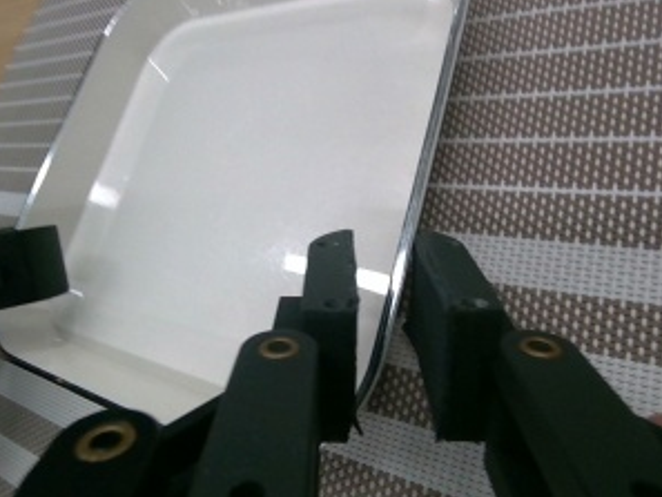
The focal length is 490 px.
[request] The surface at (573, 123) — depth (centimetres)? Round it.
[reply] 11
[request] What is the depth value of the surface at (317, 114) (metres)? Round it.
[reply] 0.15
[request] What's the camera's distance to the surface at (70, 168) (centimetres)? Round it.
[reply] 18
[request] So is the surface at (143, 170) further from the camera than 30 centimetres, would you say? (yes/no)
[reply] No.
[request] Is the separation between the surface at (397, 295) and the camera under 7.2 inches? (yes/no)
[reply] Yes.
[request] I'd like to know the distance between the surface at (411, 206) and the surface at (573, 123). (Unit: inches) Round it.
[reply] 2
